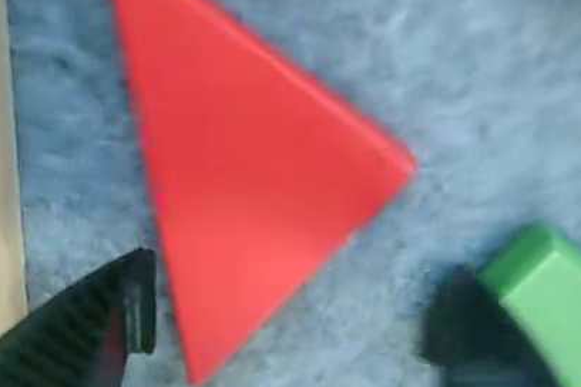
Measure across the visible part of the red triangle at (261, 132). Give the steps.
Physical size ≈ 3.9 cm
Opposite edges: (144, 158), (360, 112)
Size in pixels = √((360 − 144)² + (158 − 112)²) = 221 px
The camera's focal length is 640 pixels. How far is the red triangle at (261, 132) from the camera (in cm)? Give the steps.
Distance = focal length × physical size / size in pixels = 640 × 3.9 / 221 = 11.3 cm
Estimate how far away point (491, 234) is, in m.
0.129
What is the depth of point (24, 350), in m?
0.092
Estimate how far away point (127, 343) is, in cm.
10.9
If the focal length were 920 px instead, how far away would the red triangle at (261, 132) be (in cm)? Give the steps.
Distance = focal length × physical size / size in pixels = 920 × 3.9 / 221 = 16.2 cm
